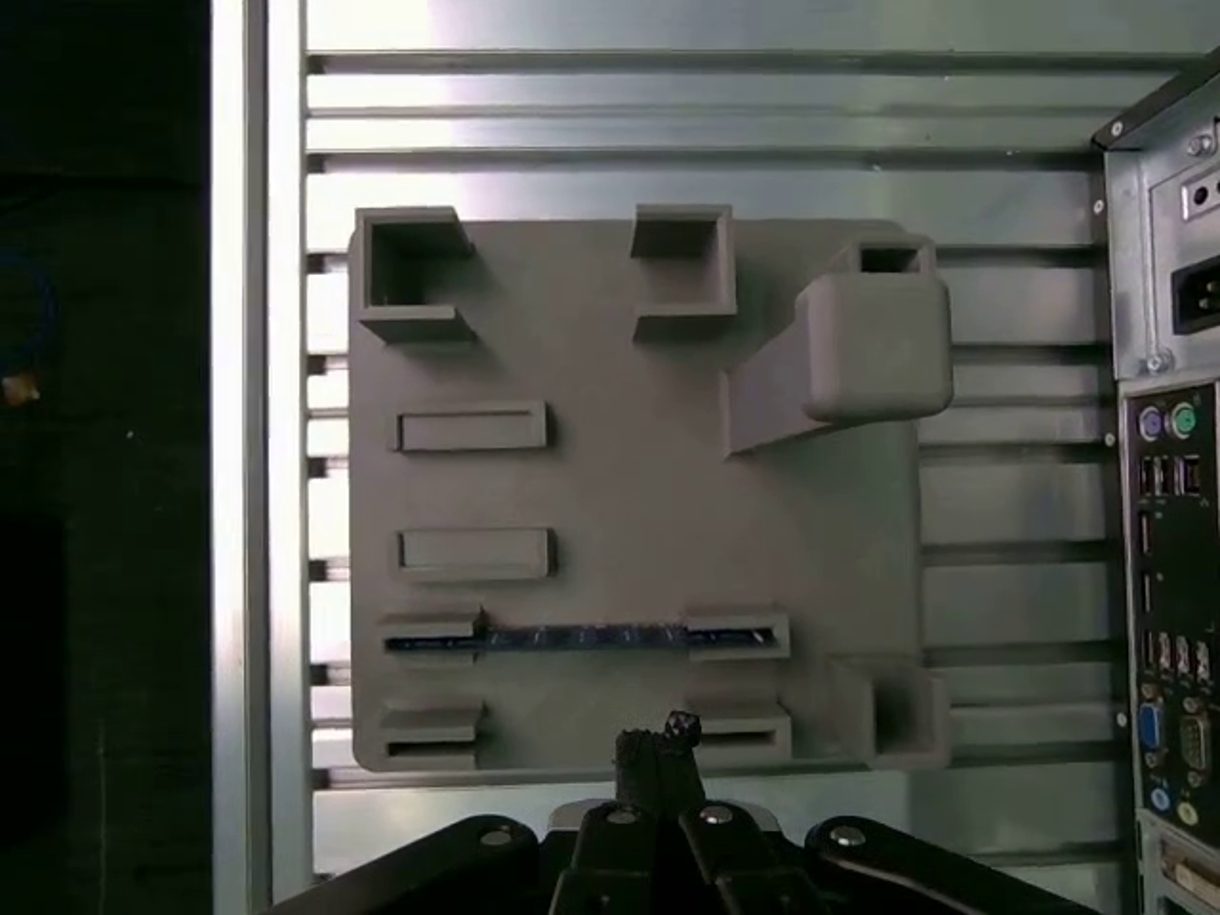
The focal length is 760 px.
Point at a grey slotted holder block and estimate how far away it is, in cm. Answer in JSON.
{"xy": [548, 485], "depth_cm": 28.6}
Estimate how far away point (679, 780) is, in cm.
13.7
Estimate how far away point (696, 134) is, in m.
0.30
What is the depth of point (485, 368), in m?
0.29
